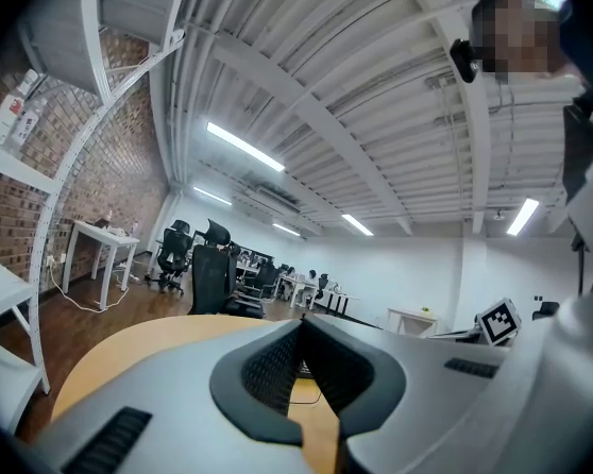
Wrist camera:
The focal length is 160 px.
Q: distance camera the surface at (374, 166)
(in feet) Leave out the unit.
A: 7.3
Q: Depth check: which is nearer the camera, the surface at (399, 159) or the surface at (226, 232)?
A: surface at (226, 232)
Q: Tell me the distance between the camera and the surface at (218, 166). (in feet) Leave out the unit.
A: 11.5
